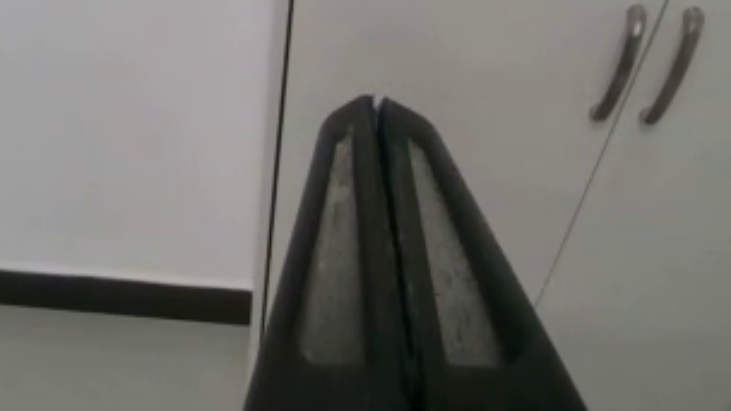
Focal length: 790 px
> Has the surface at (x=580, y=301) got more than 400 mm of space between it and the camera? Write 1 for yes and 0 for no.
1
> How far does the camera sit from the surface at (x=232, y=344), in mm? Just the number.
1015
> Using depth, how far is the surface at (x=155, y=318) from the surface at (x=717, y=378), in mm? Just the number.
655
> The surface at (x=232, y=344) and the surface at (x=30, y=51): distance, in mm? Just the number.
452
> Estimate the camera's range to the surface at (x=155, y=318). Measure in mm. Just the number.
1021
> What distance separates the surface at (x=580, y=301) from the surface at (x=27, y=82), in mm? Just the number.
568
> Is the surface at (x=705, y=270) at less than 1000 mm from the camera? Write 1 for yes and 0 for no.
1
